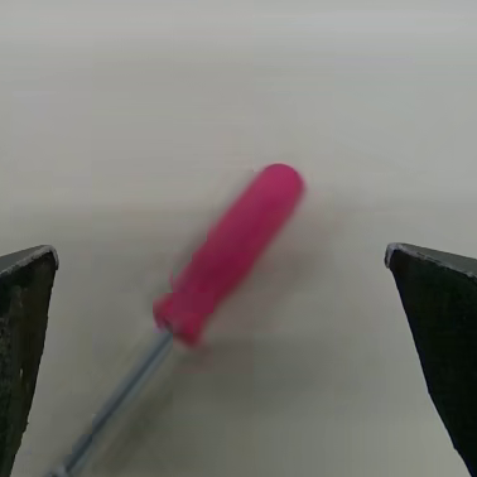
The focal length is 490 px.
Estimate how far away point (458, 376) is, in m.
0.076
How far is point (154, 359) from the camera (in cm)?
16.1
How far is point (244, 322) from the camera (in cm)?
16.7
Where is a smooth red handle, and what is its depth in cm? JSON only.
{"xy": [241, 235], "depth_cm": 18.5}
